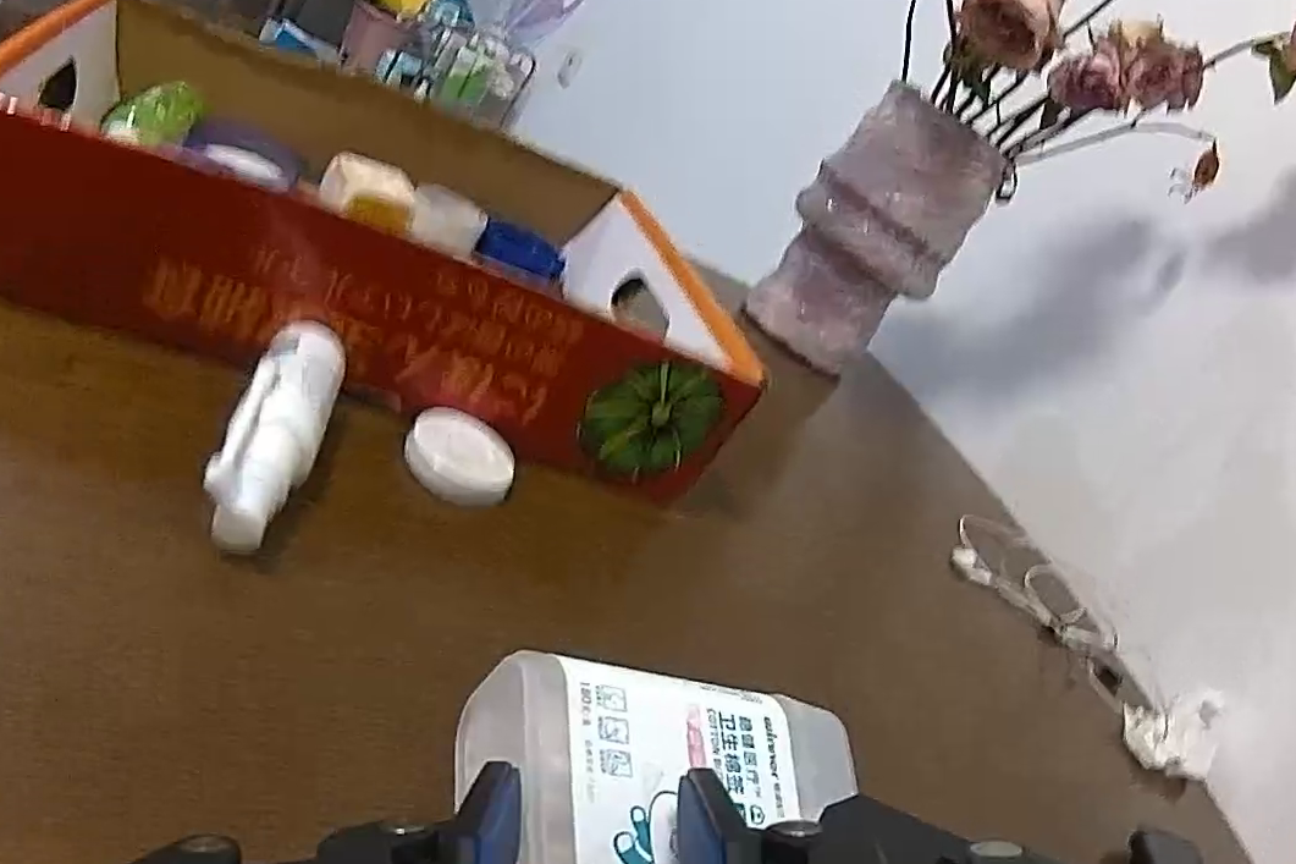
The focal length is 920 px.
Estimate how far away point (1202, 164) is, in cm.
55.1
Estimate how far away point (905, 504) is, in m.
0.59
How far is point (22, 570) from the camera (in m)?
0.19
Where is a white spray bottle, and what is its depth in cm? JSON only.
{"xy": [276, 432], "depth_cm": 24.5}
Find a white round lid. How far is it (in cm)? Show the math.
Pixel: (458, 457)
Opposite edges: (406, 432), (512, 485)
Size in pixels = sqrt((512 - 406)**2 + (485 - 432)**2) = 119 px
True size ~ 4.2 cm
Distance = focal length * true size / size in pixels = 920 * 4.2 / 119 = 32.5 cm
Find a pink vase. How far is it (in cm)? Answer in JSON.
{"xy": [880, 237], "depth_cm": 64.8}
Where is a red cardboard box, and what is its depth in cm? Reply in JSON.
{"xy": [314, 300], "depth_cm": 28.4}
